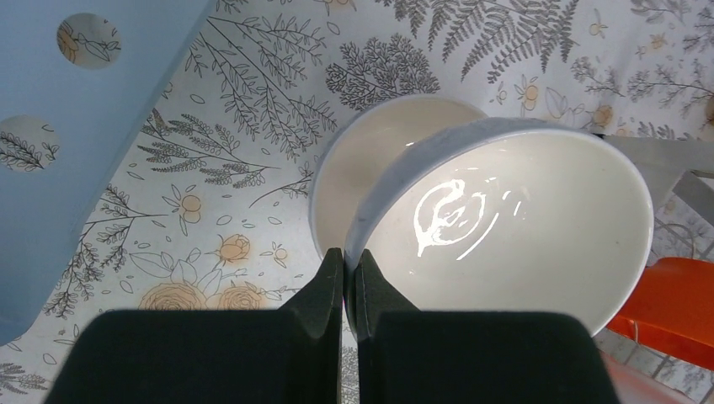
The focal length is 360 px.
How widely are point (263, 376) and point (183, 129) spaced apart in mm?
207

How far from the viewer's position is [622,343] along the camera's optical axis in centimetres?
35.7

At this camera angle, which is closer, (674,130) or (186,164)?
(186,164)

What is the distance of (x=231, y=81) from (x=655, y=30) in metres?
0.318

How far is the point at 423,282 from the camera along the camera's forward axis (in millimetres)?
176

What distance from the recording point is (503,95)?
0.257 meters

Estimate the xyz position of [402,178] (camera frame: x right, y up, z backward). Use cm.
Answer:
(1.4, 0.9, -11.8)

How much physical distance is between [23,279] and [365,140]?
6.93 inches

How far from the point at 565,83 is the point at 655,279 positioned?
149 mm

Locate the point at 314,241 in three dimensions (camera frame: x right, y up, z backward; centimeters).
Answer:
(-2.9, -2.4, -23.9)

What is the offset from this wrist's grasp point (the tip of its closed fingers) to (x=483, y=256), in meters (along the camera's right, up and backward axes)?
(0.064, -0.006, -0.031)

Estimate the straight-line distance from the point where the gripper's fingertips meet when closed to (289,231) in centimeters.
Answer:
9.9

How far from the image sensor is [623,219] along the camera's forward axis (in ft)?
0.465

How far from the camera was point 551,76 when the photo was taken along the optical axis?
263mm

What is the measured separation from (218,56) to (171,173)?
0.238 ft

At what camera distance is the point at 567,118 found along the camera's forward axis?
0.276 meters

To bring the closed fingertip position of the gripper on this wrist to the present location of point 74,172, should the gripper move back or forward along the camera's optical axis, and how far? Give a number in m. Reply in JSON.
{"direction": "back", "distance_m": 0.019}

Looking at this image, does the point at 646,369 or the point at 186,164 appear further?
the point at 646,369

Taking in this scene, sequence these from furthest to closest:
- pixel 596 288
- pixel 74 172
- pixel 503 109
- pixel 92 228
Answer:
pixel 503 109 > pixel 92 228 > pixel 596 288 > pixel 74 172

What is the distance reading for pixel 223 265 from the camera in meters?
0.232

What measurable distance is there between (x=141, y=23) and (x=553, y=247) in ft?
0.644

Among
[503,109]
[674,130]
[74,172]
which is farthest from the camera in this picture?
[674,130]

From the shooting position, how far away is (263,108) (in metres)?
0.215

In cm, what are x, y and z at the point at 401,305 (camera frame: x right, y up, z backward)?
(1.0, -2.4, -8.6)

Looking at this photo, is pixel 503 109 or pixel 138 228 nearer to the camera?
pixel 138 228

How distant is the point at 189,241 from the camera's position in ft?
0.731

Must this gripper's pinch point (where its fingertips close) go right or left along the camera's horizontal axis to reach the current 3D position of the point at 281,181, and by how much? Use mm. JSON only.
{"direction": "left", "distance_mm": 47}
